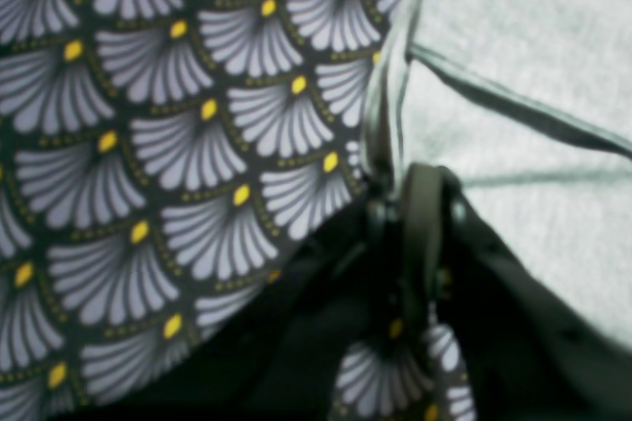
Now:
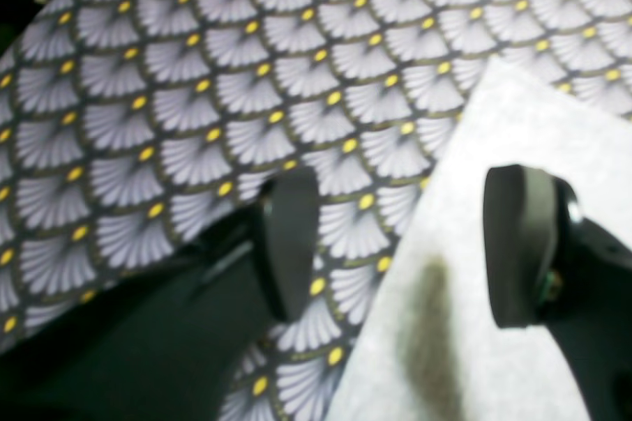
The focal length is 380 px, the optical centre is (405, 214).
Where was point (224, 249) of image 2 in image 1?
on the gripper
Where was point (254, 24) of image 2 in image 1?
out of view
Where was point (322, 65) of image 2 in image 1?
out of view
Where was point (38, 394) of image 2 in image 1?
on the gripper
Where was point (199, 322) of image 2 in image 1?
on the gripper
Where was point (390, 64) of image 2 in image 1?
out of view
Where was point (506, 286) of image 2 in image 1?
on the gripper
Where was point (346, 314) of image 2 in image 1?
[113, 88]
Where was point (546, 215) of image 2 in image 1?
moved
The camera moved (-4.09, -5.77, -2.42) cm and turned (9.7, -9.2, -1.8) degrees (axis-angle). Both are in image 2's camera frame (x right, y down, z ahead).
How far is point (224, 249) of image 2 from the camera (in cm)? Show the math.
In image 1: it moves with the camera, so can't triangulate
Depth by eye ≈ 7.5 cm
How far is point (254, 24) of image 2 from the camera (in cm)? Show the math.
In image 1: out of view, so can't triangulate
Depth by eye ≈ 19.4 cm
